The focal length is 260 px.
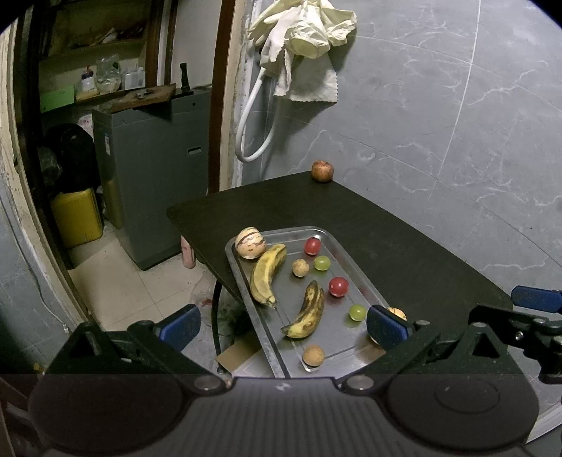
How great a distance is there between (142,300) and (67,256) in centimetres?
61.7

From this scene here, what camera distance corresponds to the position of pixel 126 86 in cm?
131.2

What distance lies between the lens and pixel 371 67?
532mm

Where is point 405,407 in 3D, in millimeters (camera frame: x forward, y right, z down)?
(45, 27, 37)

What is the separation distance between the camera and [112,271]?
125.9cm

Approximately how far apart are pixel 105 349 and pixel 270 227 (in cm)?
46.4

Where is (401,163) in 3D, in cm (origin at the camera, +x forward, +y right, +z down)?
(59.1, 29.4, -19.9)

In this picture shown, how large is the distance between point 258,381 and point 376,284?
0.415 m

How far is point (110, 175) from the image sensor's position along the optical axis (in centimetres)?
101.7

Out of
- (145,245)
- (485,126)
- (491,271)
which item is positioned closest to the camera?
(485,126)

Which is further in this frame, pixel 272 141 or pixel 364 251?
pixel 272 141

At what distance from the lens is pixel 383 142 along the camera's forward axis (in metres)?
0.605

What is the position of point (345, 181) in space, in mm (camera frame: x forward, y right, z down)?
(738, 178, -180)

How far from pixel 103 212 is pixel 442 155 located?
1.927m

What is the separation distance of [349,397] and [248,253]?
367mm

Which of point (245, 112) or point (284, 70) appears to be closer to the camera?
point (284, 70)

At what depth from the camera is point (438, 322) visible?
378 millimetres

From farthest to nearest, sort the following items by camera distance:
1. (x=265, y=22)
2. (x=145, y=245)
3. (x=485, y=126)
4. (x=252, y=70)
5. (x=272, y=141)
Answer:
(x=145, y=245)
(x=272, y=141)
(x=252, y=70)
(x=265, y=22)
(x=485, y=126)

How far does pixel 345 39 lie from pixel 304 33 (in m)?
0.114

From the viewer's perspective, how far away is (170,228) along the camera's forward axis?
131.0 cm

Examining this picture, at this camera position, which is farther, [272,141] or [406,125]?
[272,141]

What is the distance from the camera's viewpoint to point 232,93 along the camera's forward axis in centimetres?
74.7

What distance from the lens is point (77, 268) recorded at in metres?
1.210
